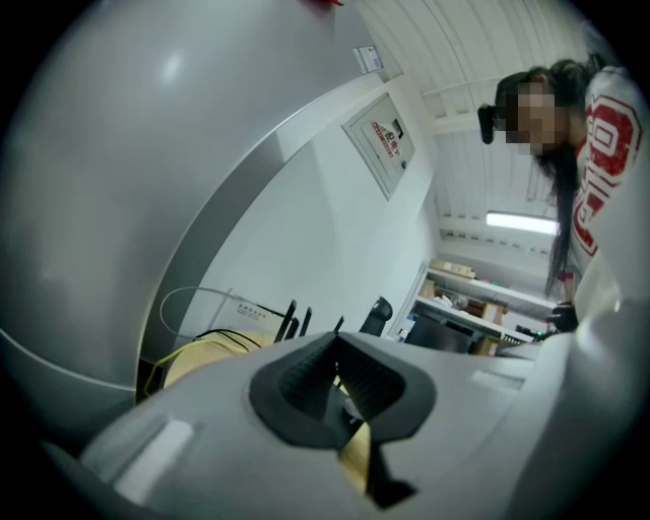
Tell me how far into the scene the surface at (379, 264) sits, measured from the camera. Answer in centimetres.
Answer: Approx. 86.7 cm.
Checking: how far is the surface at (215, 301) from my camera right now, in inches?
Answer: Approx. 16.4 in.
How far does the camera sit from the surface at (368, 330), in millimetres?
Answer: Approx. 1098 mm.
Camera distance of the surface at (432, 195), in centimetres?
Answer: Approx. 161.0 cm.
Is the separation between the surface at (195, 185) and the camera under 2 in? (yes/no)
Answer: No.
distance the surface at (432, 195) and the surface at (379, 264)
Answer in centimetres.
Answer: Approx. 146.8 cm.
